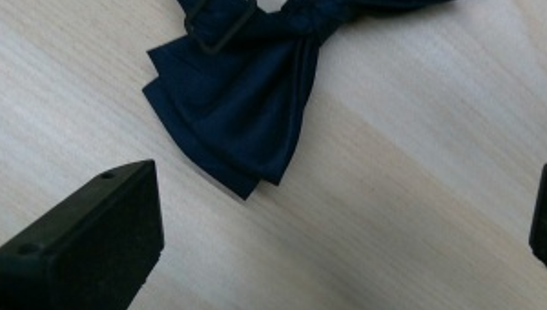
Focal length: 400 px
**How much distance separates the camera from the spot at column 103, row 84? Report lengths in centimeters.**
approximately 13.4 cm

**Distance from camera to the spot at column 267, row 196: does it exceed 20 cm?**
no

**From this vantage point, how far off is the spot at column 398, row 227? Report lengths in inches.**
approximately 5.3 in

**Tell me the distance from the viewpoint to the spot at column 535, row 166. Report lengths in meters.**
approximately 0.131 m

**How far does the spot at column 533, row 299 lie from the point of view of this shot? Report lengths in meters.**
approximately 0.134 m

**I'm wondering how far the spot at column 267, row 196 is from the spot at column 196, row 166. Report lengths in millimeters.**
approximately 25 mm

